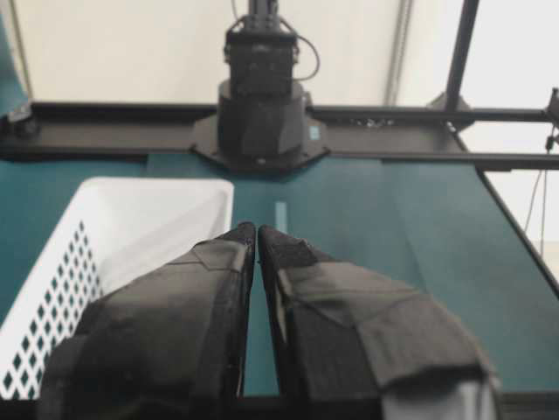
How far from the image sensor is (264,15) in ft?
2.308

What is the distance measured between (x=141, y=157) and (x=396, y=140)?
383mm

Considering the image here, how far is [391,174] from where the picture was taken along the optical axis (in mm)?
761

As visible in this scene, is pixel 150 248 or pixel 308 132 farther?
pixel 308 132

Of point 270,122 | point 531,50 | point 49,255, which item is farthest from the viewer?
point 531,50

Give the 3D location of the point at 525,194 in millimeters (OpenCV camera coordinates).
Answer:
(705, -32, 1527)

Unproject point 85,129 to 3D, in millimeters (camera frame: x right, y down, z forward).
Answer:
(-288, -120, 869)

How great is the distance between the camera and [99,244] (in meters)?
0.514

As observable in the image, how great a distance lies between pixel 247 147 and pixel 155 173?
128 millimetres

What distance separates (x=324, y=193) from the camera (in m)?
0.710

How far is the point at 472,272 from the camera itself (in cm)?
58.0

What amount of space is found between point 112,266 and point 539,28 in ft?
4.124

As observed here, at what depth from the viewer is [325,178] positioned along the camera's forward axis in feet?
2.447

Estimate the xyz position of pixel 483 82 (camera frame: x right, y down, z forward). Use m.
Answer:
(0.553, -0.320, 1.433)

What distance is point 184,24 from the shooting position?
1.359 m

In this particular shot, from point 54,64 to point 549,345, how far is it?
133.0cm

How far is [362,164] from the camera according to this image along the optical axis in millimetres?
784

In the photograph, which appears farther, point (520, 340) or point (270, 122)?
point (270, 122)

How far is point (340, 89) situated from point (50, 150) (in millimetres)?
869

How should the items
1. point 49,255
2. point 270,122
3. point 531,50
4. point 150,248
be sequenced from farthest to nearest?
1. point 531,50
2. point 270,122
3. point 150,248
4. point 49,255

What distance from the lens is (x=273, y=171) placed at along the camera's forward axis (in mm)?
747

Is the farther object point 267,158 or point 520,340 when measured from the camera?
point 267,158

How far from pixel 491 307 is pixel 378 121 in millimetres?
452
